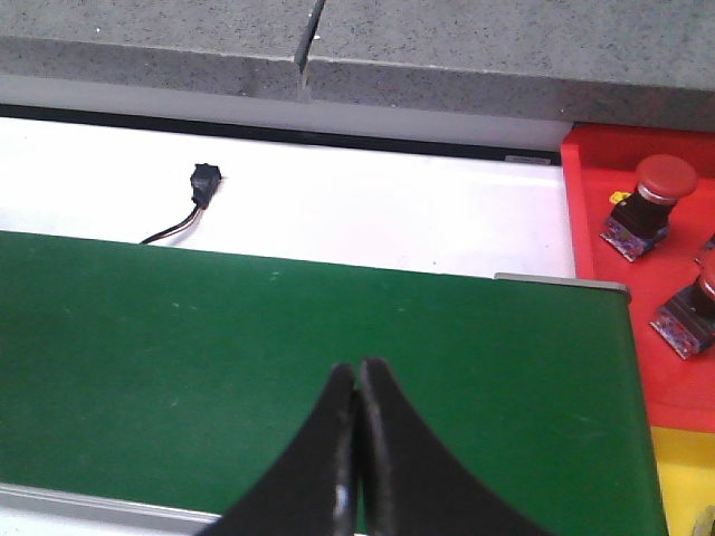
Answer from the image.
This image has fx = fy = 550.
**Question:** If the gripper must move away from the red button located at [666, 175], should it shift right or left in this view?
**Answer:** left

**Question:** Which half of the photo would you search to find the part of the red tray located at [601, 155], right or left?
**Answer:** right

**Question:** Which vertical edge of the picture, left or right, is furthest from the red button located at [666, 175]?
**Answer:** left

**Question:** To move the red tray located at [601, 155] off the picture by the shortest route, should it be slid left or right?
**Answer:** right

